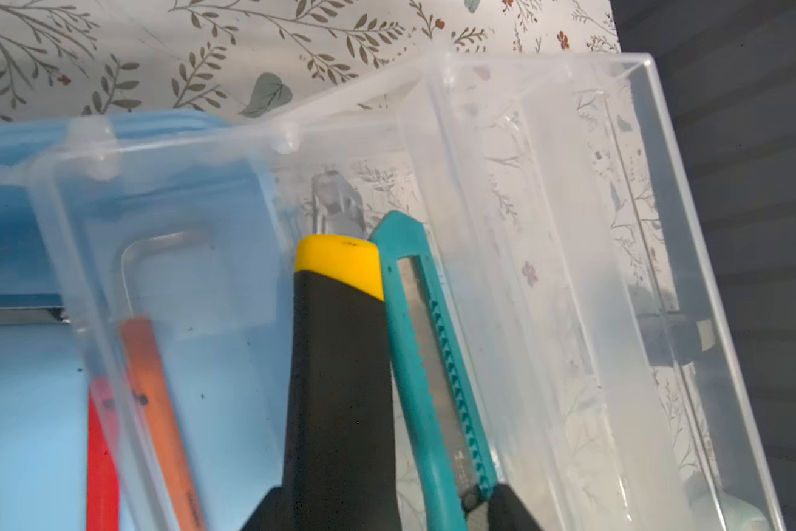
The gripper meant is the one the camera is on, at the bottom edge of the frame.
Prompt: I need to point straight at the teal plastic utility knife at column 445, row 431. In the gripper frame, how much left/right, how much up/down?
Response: You'd move 22 millimeters right and 25 millimeters down.

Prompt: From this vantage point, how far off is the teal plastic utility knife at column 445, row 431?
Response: Somewhere near 147 millimeters.

